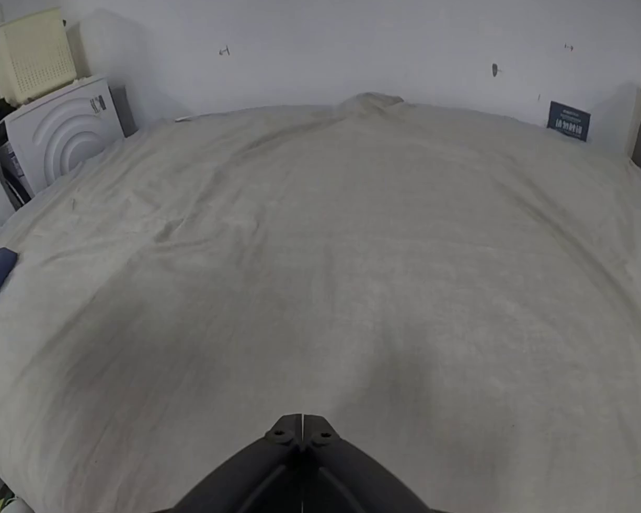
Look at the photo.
What distance is there between point x=339, y=304 and point x=307, y=234?
1) 6 inches
2) 4 inches
2
ok so point x=420, y=435 and point x=535, y=351, which one is further away from the camera in this shot
1) point x=420, y=435
2) point x=535, y=351
2
what is distance between point x=535, y=351 and point x=168, y=370
1) 26 inches
2) 12 inches
2
Give me the depth of point x=168, y=370.
1) 8 inches
2) 35 inches
3) 17 inches
1
Give me the range from the camera to point x=307, y=234.
1) 14 inches
2) 29 inches
3) 63 inches
1
Does the gap between the lens and point x=339, y=304 exceed 20 inches?
1) Yes
2) No
2
Which is closer: point x=174, y=352, point x=227, y=274?
1) point x=227, y=274
2) point x=174, y=352
2
How far would I have to move to get from point x=420, y=435 to point x=227, y=274 in a straight line?
1) 19 inches
2) 5 inches
3) 9 inches
4) 2 inches
3
